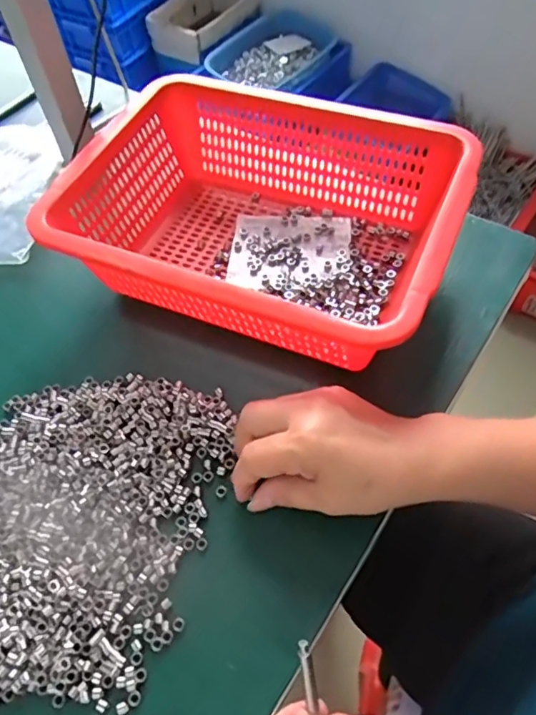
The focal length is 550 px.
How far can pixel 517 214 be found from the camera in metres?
1.428

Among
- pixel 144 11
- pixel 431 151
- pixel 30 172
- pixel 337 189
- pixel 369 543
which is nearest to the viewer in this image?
pixel 369 543

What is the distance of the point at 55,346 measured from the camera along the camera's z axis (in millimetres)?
482

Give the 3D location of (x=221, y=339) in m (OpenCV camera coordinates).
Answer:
(-0.038, -0.015, 0.459)

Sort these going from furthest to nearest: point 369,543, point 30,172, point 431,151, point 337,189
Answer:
1. point 30,172
2. point 337,189
3. point 431,151
4. point 369,543

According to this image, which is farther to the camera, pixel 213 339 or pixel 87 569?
pixel 213 339

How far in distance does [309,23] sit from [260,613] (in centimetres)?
175.9

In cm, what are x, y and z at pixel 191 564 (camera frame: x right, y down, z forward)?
(-5.1, 13.7, 36.5)

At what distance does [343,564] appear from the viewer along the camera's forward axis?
0.352 metres

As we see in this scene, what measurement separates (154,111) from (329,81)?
1.458 m

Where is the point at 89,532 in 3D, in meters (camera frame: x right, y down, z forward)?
(-0.120, 0.118, 0.374)

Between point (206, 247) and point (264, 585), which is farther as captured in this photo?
point (206, 247)

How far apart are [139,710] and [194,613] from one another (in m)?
0.059

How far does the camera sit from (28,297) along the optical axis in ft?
1.671

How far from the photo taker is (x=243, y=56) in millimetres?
1670

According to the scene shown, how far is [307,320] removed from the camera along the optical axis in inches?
13.84

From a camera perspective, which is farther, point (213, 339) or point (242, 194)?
point (242, 194)

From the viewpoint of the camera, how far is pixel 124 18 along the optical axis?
160.6cm

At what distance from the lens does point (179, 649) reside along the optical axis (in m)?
0.340

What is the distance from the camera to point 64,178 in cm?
45.4

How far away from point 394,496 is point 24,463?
265mm

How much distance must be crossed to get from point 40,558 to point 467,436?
0.944 ft

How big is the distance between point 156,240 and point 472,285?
0.968 ft
